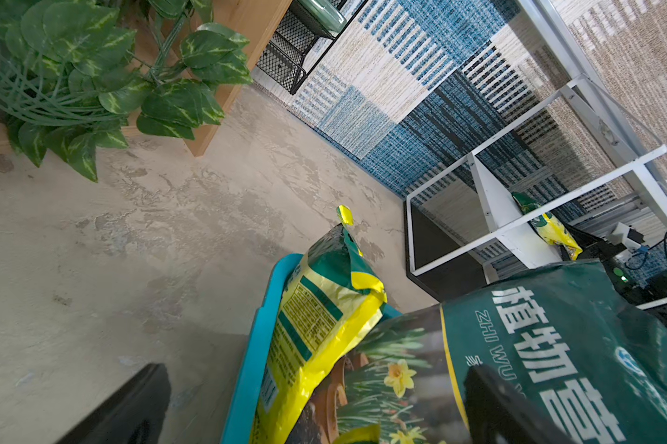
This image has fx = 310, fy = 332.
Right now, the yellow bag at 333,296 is 12 centimetres from the gripper tips.
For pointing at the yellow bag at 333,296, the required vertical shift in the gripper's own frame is down.
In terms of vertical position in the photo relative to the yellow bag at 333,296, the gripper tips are further down.
